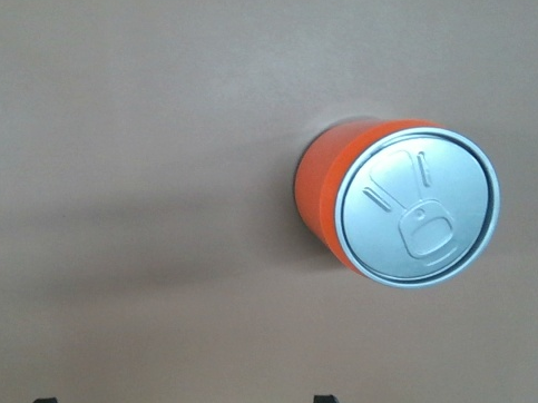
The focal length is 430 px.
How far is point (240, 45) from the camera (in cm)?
57.4
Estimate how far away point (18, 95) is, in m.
0.596
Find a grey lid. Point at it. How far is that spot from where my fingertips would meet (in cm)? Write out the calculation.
Where the fingertips would meet: at (187, 402), depth ~ 16.4 cm
Grey lid: at (417, 213), depth ~ 42.8 cm
Forward = object depth - fingertip depth = 42.8 - 16.4 = 26.4 cm
Right of the fingertips ~ 21.2 cm
Down from the fingertips ~ -9.2 cm
Distance = sqrt(forward**2 + right**2 + down**2) = sqrt(26.4**2 + 21.2**2 + (-9.2)**2) = 35.1 cm
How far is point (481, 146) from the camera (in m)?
0.603
